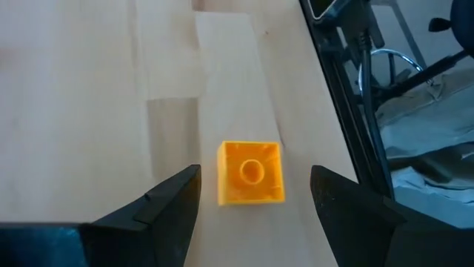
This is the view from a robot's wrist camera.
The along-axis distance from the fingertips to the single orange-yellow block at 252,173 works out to 1.8 centimetres.
